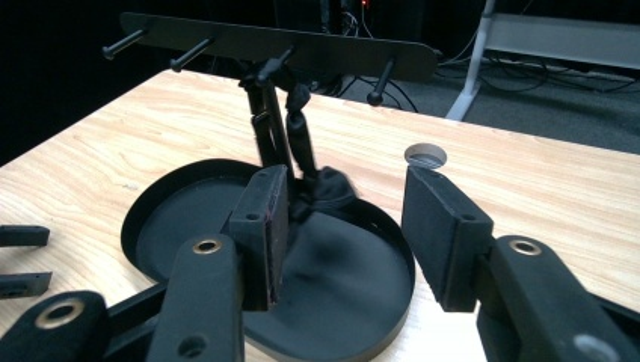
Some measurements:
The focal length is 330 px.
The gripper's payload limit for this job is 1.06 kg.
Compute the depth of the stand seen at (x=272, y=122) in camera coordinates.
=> 8.7in
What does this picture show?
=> A gripper's open jaws face a black stand with a row of pegs, a dark strap or cloth hanging from it and a tray at its base, on a wooden table.
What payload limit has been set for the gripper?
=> The payload limit is 1.06 kg.
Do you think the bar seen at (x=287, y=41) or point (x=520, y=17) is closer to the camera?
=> the bar seen at (x=287, y=41)
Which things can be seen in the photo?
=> There is a wooden table, a black stand with pegs and a tray base, a dark hanging strap or cloth, gripper jaws, and some cables in the background.
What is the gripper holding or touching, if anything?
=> Nothing that can be seen
